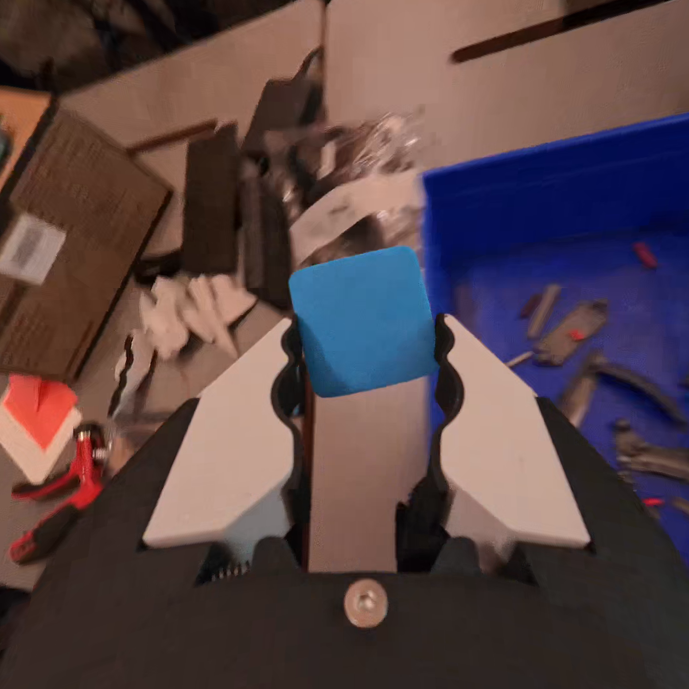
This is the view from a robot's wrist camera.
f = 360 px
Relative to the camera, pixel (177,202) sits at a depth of 498 millimeters.
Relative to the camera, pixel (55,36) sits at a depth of 2444 millimeters.
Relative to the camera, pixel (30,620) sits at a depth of 53 millimeters.
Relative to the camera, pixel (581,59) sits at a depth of 343 millimeters.
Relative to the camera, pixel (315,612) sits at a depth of 47 millimeters.
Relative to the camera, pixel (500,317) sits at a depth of 307 millimeters.
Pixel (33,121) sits 377 millimeters from the camera.
